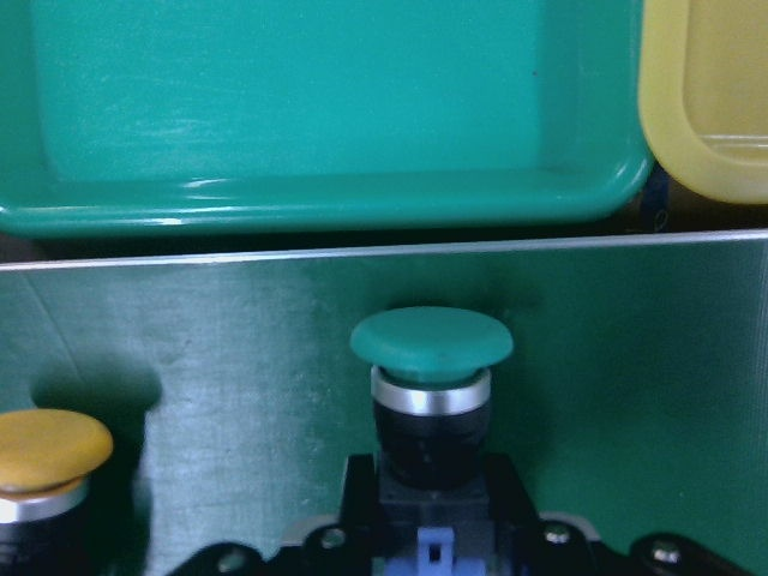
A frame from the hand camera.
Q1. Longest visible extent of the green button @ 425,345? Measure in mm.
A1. roughly 40 millimetres

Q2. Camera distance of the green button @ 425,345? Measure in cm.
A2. roughly 13.2 centimetres

